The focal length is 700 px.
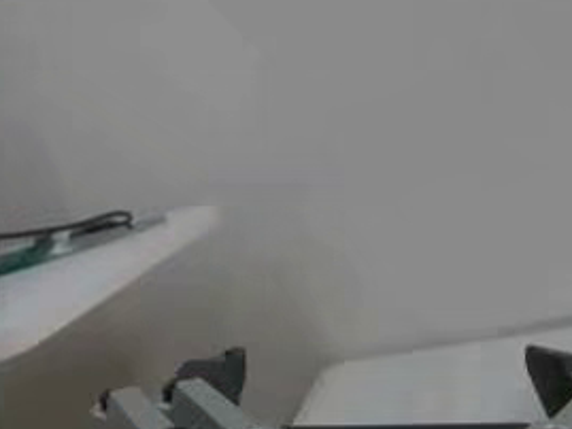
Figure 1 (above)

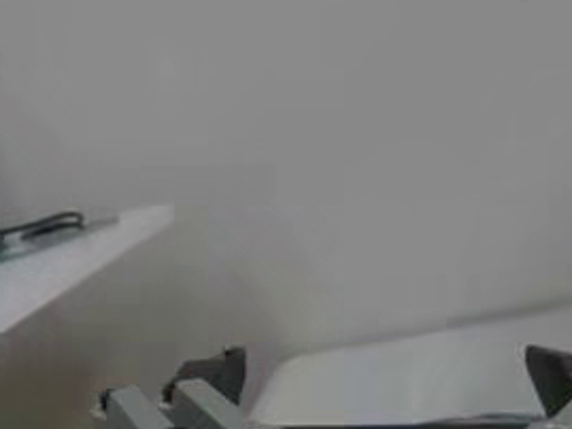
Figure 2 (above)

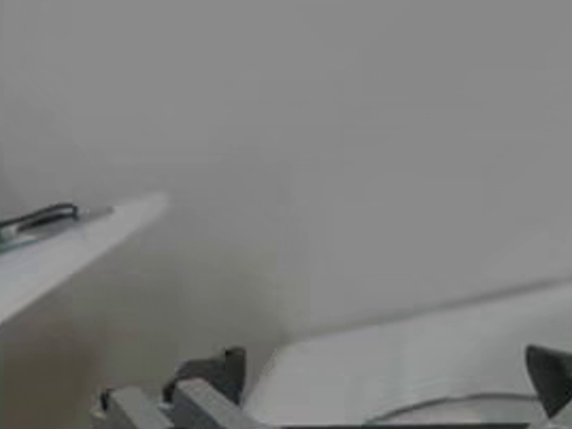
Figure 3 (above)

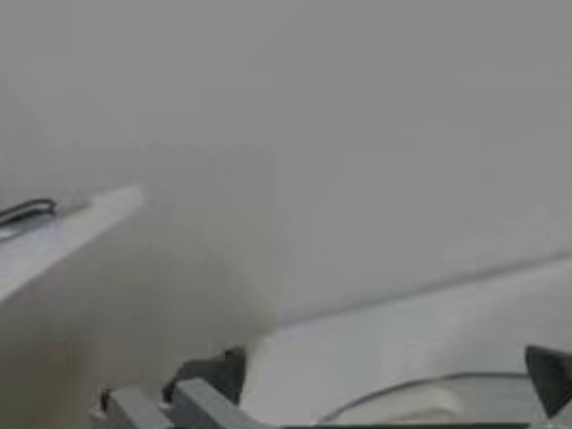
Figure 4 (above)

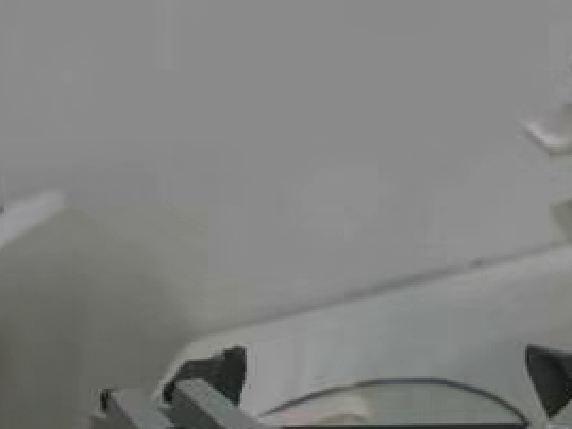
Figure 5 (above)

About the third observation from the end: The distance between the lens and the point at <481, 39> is 68.4 centimetres.
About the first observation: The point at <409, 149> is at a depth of 72.3 centimetres.
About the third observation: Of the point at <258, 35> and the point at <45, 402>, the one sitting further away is the point at <45, 402>.
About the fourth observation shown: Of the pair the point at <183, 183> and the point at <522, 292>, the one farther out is the point at <183, 183>.
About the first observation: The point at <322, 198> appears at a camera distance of 76.4 centimetres.
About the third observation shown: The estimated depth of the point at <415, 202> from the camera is 74.5 centimetres.
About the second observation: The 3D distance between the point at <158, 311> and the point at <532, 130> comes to 47.7 centimetres.
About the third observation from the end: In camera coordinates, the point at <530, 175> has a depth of 70.6 centimetres.
